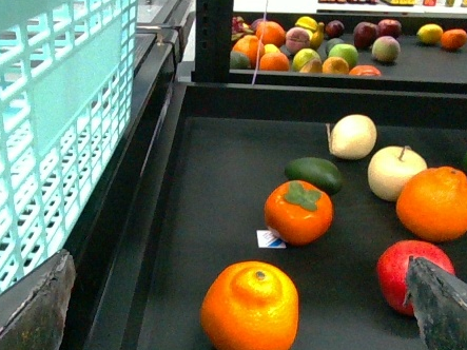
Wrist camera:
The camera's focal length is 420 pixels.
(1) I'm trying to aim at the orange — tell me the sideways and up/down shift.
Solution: 1.4 inches right, 9.1 inches down.
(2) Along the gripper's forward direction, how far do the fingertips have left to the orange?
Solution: 7.8 inches.
